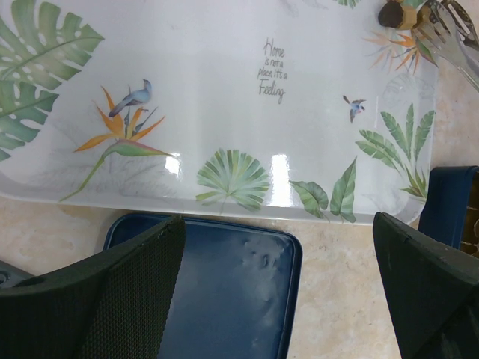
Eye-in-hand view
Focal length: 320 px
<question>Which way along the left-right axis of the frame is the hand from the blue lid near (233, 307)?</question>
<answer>right</answer>
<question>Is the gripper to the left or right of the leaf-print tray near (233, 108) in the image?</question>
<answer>right</answer>
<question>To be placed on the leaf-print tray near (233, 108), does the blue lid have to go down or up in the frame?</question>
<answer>up</answer>
